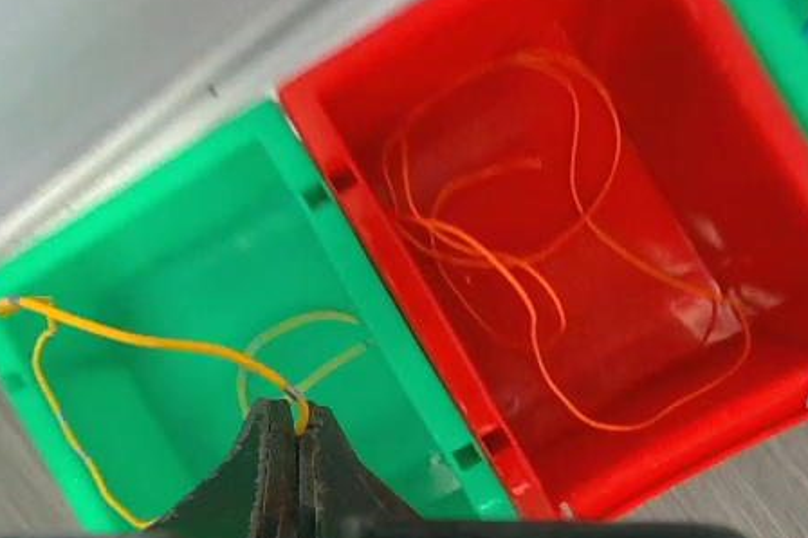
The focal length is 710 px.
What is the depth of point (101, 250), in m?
0.230
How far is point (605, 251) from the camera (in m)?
0.272
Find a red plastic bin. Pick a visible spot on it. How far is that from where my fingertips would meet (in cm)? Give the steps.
Where the fingertips would meet: at (294, 424), depth ≈ 14.9 cm
Red plastic bin: at (724, 197), depth ≈ 23.0 cm
Forward = object depth - fingertip depth = 23.0 - 14.9 = 8.1 cm
Right of the fingertips ≈ 13.9 cm
Down from the fingertips ≈ -6.4 cm
Distance = √(forward² + right² + down²) = √(8.1² + 13.9² + (-6.4)²) = 17.3 cm
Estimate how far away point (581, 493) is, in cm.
23.6
